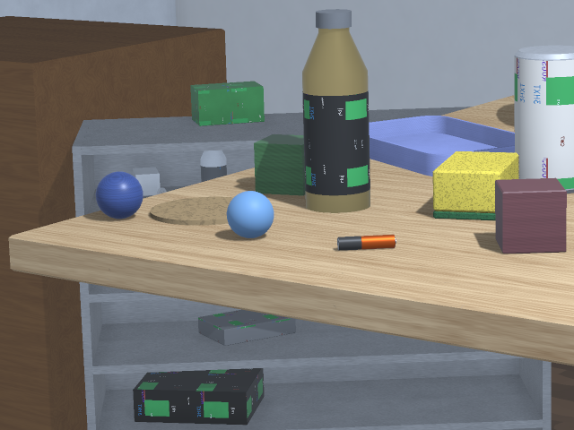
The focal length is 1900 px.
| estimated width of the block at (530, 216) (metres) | 0.06 |
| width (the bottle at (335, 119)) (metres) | 0.05 |
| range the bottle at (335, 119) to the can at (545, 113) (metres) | 0.19 |
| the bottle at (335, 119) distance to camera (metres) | 1.58 |
